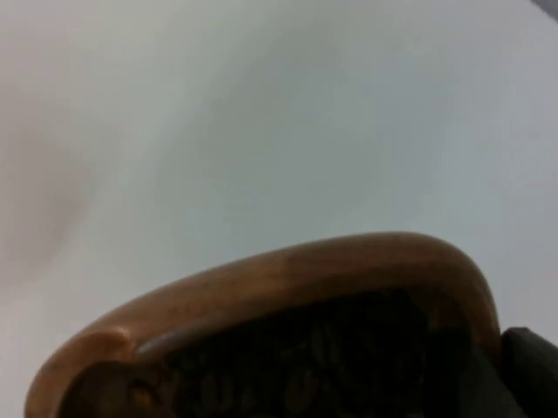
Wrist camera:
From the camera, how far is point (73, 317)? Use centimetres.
approx. 37.2 centimetres
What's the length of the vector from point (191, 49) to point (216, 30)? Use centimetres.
approx. 2.4 centimetres
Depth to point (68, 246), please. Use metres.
approx. 0.373 metres
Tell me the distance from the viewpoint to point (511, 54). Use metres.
approx. 0.435 metres
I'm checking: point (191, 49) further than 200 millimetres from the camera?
yes
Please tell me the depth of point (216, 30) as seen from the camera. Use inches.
approx. 15.7 inches
